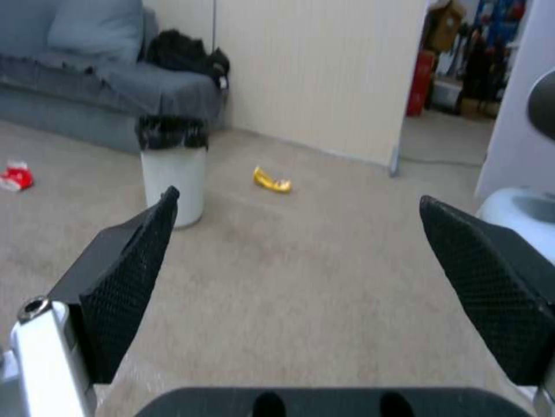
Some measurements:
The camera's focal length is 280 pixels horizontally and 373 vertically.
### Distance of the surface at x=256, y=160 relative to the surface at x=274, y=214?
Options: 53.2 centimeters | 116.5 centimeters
53.2 centimeters

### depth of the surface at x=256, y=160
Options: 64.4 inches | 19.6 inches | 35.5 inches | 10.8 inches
64.4 inches

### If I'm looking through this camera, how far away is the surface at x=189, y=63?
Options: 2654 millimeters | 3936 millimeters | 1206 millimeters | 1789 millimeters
1789 millimeters

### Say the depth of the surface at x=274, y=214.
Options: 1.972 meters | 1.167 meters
1.167 meters

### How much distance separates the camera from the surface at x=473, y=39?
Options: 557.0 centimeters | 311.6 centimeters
557.0 centimeters

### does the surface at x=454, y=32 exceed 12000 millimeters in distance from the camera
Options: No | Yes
No

